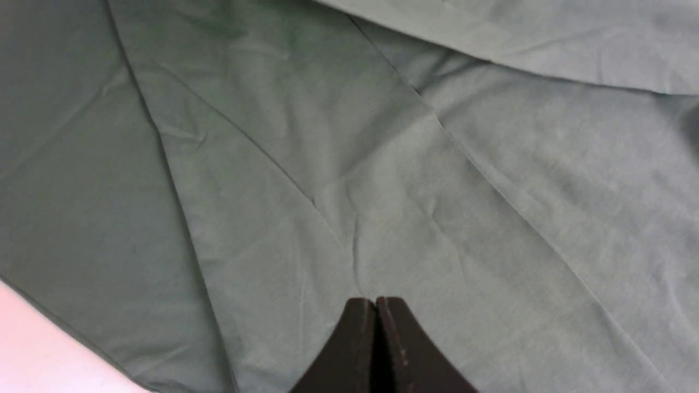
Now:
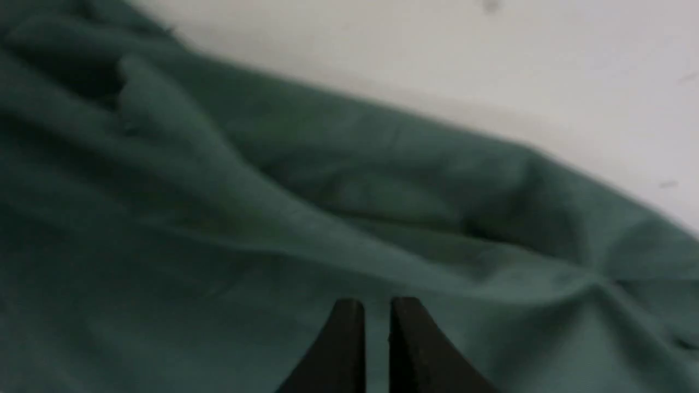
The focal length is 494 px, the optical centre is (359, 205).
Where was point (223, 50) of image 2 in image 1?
out of view
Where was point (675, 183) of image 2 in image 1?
out of view
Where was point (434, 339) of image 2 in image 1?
on the gripper
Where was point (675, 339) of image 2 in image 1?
out of view
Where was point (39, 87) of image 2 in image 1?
out of view
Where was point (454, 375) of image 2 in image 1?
on the gripper
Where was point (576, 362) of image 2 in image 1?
out of view
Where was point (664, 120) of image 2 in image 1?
out of view
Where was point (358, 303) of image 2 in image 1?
on the gripper
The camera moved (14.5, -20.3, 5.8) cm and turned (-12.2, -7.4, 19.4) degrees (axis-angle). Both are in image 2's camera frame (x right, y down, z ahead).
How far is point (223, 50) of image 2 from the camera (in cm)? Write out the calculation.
Match in image 1: out of view, so can't triangulate
Estimated depth ≈ 26.8 cm
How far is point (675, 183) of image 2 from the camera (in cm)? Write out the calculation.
Match in image 1: out of view, so can't triangulate
Estimated depth ≈ 22.7 cm
